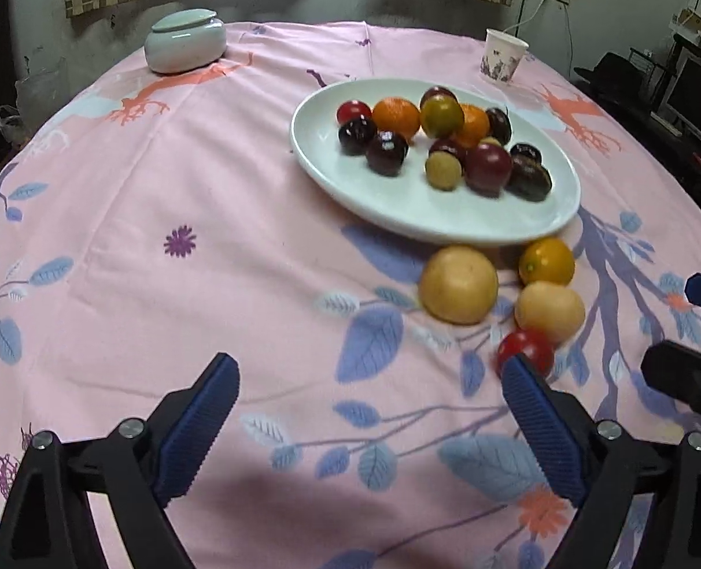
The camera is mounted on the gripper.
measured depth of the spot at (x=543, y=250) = 7.8 inches
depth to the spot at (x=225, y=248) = 8.7 inches
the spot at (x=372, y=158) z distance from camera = 10.3 inches
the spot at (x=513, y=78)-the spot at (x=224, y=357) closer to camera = The spot at (x=224, y=357)
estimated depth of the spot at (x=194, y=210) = 9.5 inches
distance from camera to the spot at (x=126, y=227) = 8.9 inches
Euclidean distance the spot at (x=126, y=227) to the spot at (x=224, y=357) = 7.2 inches
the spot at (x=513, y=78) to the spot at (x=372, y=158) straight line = 16.9 inches
